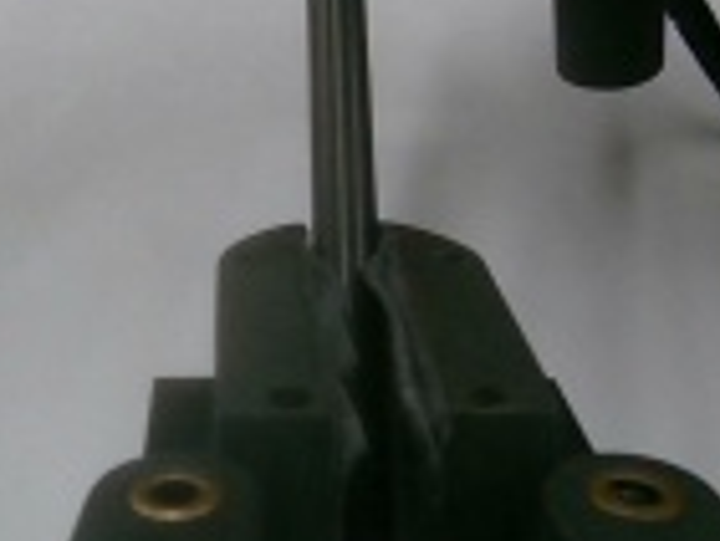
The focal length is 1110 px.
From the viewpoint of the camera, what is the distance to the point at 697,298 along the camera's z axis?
29.7 cm

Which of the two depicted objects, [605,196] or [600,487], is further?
[605,196]

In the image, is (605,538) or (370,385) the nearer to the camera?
(605,538)

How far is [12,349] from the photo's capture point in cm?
23.3

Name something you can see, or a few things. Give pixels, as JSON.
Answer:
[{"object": "shaft", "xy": [339, 22]}]

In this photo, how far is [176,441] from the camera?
0.09m

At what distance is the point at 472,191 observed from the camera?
317 millimetres

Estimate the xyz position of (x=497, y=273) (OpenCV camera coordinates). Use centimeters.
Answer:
(3.4, 0.1, 29.0)

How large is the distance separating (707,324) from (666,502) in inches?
8.91

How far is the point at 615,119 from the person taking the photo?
365 millimetres

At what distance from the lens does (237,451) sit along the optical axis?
78 millimetres

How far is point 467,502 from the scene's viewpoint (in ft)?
0.26

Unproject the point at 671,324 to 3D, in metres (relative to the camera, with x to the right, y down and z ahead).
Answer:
(0.076, 0.013, 0.286)

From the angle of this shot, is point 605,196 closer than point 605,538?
No

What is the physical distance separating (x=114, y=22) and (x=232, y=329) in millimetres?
287

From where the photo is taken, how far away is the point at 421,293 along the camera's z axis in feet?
0.32

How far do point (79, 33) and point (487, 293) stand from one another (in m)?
0.28
